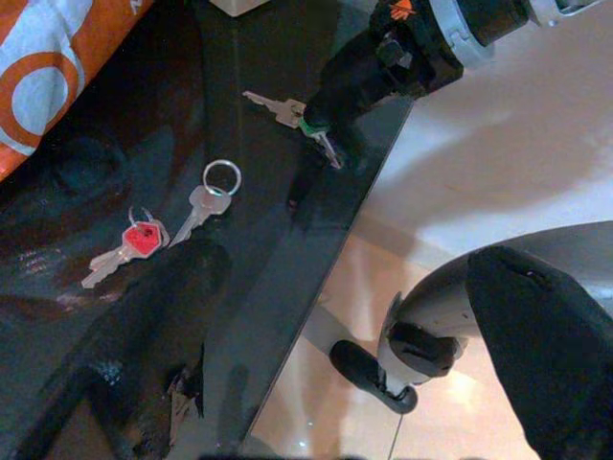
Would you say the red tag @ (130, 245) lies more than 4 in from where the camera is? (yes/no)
yes
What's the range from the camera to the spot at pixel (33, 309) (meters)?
0.206 m
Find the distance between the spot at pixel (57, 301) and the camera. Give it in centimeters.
20.9 cm
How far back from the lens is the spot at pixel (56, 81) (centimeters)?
23.3 cm
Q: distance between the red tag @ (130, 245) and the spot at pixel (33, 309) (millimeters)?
58 mm
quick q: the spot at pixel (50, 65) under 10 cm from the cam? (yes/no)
no
